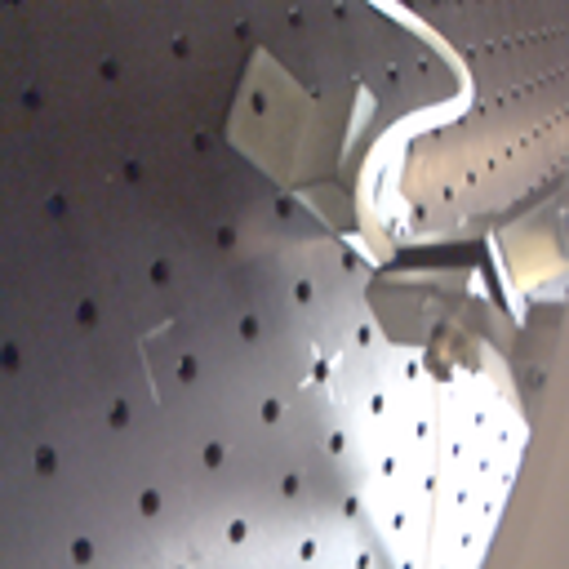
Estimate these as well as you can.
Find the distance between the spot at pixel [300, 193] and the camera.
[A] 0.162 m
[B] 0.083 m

A

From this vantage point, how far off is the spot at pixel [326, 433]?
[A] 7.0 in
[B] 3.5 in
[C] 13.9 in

A

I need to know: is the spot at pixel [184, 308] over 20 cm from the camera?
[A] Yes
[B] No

B

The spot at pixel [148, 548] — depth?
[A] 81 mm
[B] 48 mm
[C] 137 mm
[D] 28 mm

C

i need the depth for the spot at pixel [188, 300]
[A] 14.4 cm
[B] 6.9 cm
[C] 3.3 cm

A

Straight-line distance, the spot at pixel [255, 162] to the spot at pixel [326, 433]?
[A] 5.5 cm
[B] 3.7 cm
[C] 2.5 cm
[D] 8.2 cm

D

